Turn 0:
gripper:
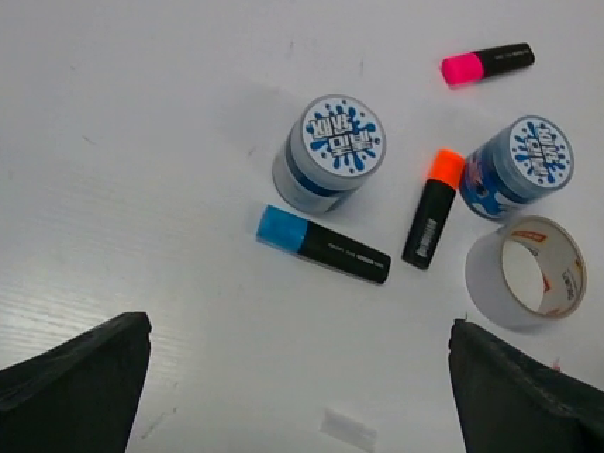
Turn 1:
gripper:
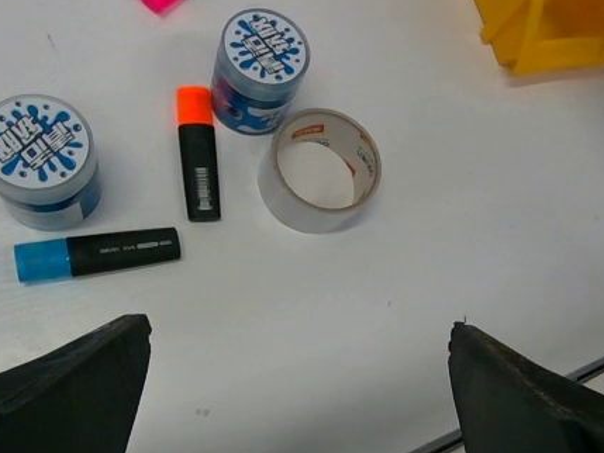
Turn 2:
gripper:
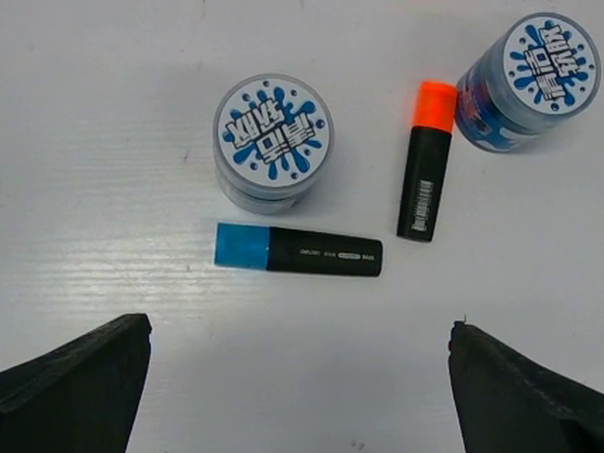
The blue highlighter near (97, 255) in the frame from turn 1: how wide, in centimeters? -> 3
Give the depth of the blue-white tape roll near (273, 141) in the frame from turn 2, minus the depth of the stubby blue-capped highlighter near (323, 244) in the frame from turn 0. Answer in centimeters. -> -12
